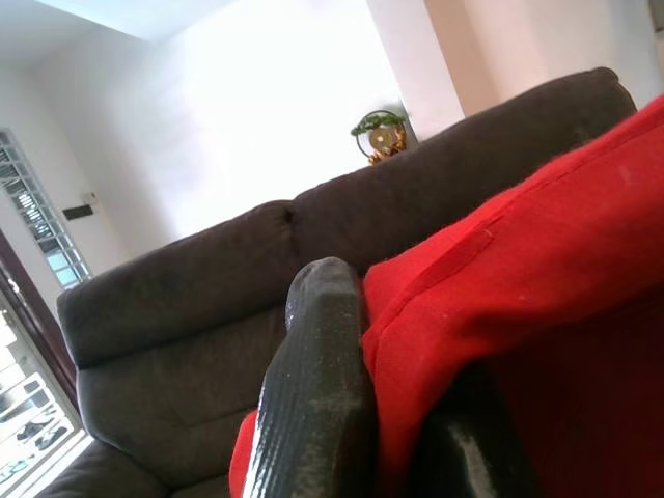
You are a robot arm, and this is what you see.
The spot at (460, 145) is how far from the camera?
Roughly 81.0 centimeters.
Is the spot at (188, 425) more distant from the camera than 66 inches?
Nope.
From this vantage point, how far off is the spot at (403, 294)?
Roughly 6.1 centimeters.
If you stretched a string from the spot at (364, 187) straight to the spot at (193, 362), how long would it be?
Roughly 52.2 centimeters.
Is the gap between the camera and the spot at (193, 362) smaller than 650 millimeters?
Nope.
